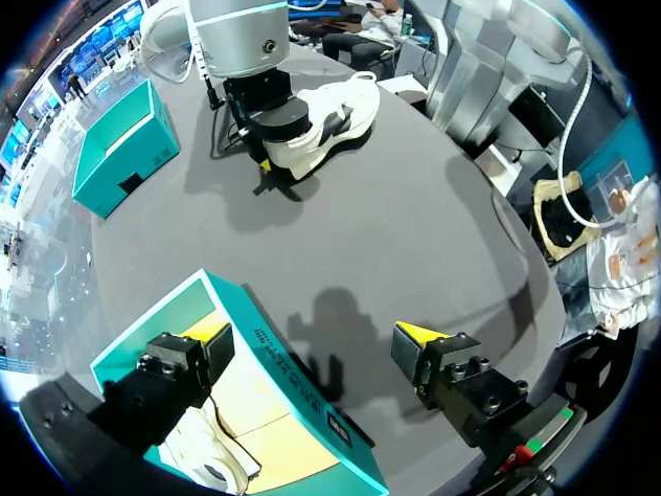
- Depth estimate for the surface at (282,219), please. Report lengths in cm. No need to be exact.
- 39 centimetres
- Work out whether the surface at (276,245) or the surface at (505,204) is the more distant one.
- The surface at (505,204)
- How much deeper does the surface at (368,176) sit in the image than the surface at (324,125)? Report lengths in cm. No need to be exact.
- 9 centimetres
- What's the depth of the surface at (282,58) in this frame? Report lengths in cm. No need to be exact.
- 16 centimetres
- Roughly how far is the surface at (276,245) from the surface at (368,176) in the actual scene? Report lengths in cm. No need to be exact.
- 23 centimetres
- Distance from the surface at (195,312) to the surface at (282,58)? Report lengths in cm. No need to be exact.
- 35 centimetres
